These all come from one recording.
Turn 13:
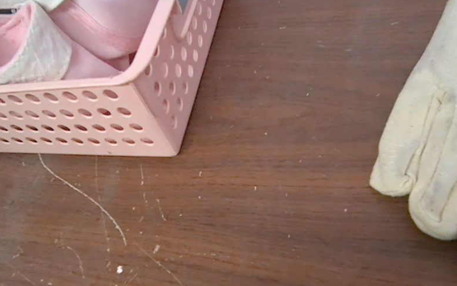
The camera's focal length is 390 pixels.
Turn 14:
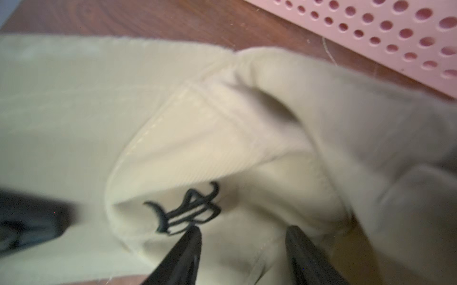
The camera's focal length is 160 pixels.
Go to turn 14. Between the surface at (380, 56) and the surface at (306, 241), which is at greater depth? The surface at (380, 56)
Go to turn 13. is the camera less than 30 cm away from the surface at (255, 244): Yes
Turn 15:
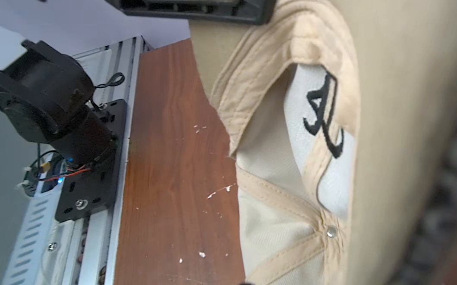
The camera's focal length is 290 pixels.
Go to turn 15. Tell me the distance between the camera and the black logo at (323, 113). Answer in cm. 12.6 cm
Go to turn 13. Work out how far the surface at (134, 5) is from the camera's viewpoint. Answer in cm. 26.4 cm
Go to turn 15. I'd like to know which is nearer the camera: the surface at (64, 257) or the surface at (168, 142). The surface at (64, 257)
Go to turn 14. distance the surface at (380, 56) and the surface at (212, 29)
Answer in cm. 19.0 cm
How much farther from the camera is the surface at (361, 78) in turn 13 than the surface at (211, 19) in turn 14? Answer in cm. 8.0 cm
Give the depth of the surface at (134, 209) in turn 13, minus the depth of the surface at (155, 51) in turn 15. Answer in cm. -36.7 cm
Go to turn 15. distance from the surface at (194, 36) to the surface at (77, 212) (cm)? 33.3 cm
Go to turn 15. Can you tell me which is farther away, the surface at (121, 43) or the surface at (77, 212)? The surface at (121, 43)
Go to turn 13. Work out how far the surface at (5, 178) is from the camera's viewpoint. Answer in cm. 33.0 cm
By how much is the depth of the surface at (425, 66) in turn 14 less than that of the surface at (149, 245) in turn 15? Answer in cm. 23.2 cm
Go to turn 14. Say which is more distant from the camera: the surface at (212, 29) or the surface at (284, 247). The surface at (212, 29)
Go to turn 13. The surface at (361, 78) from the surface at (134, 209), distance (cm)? 18.5 cm
